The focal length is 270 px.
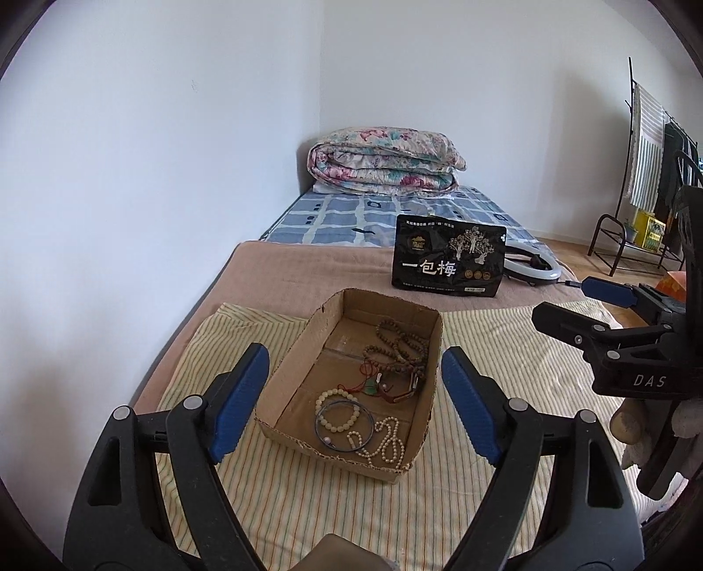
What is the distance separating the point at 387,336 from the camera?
1.393ft

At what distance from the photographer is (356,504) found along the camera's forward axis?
0.693ft

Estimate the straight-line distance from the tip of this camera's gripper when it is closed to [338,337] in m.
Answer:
0.29

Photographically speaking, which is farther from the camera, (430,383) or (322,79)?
(322,79)

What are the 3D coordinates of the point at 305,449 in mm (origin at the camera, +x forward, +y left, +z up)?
(224, 47, -170)

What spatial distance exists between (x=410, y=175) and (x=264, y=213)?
713mm

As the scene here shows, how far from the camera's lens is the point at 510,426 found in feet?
0.22

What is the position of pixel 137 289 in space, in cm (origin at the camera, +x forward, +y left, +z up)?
(32.4, 33.5, -1.9)

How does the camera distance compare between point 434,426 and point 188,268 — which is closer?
point 434,426

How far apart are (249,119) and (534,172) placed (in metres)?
1.84

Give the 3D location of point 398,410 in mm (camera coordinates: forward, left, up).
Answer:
(312, -59, -169)

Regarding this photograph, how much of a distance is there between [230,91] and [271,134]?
1.036 feet

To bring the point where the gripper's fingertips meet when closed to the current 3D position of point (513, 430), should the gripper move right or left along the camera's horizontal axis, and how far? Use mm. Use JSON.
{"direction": "right", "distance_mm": 52}

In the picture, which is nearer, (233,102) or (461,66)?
(233,102)

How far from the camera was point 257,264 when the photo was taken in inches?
24.20

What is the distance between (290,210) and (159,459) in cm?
97.3

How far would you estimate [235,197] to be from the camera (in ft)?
2.08

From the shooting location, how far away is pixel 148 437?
0.201ft

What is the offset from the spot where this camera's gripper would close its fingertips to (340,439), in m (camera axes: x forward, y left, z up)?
(0.143, 0.014, -0.153)

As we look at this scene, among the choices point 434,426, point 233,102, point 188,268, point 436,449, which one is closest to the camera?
point 436,449

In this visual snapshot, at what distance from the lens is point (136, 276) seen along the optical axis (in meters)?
0.32

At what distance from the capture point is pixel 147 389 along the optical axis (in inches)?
11.81

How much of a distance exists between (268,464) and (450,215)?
1.04 meters

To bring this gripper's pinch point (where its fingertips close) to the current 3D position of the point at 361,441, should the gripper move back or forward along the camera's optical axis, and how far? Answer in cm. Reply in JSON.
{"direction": "forward", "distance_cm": 14.1}

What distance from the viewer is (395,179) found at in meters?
1.20

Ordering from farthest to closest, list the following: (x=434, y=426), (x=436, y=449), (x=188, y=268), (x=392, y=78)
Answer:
(x=392, y=78) → (x=188, y=268) → (x=434, y=426) → (x=436, y=449)

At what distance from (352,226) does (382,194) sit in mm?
454
